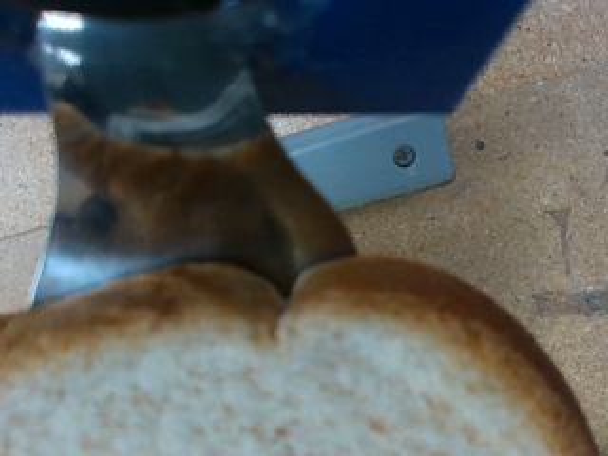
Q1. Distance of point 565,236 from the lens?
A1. about 242 millimetres

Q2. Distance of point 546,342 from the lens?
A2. about 251 millimetres

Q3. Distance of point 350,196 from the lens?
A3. about 182 millimetres

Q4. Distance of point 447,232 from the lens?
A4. about 245 millimetres

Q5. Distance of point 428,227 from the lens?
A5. about 246 millimetres

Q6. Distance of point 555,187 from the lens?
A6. about 239 millimetres

